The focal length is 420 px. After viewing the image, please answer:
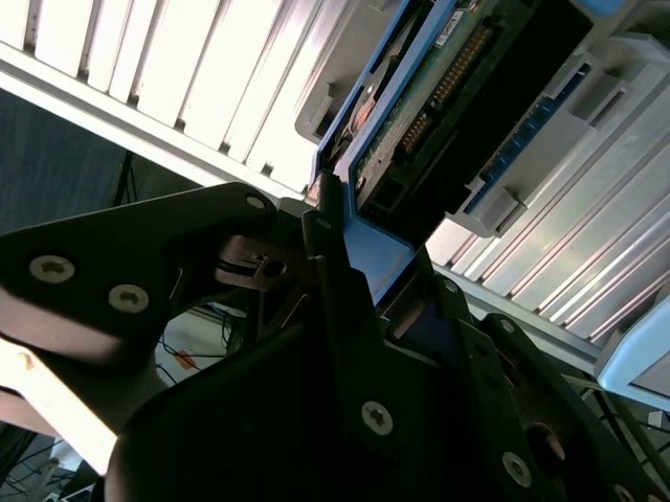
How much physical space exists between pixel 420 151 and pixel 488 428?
0.080m

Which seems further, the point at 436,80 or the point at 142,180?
the point at 142,180

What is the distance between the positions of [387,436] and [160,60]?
13.22 inches

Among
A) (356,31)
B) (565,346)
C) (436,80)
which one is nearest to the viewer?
(436,80)

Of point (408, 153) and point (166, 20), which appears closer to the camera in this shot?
point (408, 153)

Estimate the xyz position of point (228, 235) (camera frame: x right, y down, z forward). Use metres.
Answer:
(-0.026, -0.003, 0.102)

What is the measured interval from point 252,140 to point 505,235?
0.810 ft

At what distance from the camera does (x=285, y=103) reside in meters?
0.330

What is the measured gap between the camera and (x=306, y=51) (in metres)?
0.310

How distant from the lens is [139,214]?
8.7 centimetres

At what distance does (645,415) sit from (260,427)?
233.7 cm

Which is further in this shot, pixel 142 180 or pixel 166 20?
pixel 142 180

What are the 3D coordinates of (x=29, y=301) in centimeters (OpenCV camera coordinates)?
(-4.6, 0.8, 6.2)

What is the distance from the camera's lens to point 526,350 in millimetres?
112

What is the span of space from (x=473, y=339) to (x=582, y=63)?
27.6 centimetres

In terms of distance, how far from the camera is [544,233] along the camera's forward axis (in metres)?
0.389

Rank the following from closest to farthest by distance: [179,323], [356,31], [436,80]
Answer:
[436,80] → [356,31] → [179,323]

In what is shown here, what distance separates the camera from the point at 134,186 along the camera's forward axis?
1.255 m

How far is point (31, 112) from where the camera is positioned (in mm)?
1154

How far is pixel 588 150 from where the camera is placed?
0.345 meters

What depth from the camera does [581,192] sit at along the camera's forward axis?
36.6 cm

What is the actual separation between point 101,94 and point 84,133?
3.369ft

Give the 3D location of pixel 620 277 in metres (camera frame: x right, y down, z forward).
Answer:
(0.290, 0.029, 0.415)
